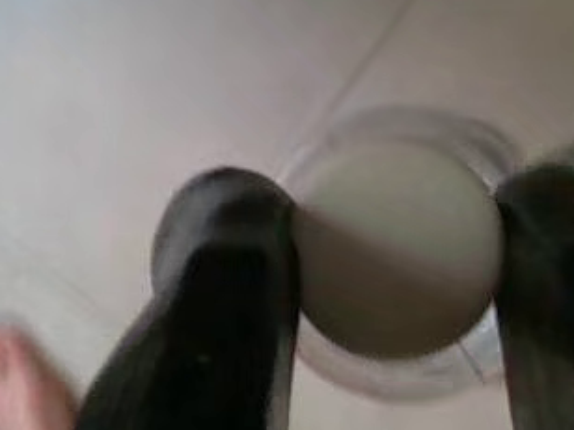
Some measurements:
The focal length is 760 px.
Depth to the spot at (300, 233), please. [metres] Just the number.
0.091
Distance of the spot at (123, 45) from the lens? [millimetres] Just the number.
661
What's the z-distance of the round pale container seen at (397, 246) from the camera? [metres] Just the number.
0.089
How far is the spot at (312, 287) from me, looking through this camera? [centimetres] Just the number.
9.1
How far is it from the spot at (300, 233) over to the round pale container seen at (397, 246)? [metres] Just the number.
0.012
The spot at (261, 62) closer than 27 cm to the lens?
No
